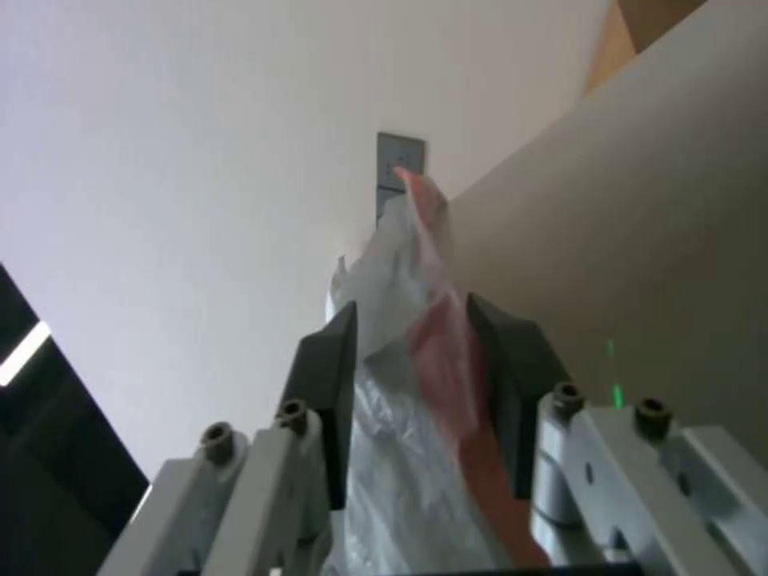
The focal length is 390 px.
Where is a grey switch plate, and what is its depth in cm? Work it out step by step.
Position in the image: (396, 150)
Edges: (377, 162), (424, 162)
Size in pixels = 424 - 377 = 47 px
True size ≈ 9.3 cm
Distance from the camera = focal length · true size / size in pixels = 390 · 9.3 / 47 = 77.2 cm
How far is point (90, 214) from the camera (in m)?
1.064
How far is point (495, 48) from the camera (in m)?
0.609
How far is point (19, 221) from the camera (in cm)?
116.2
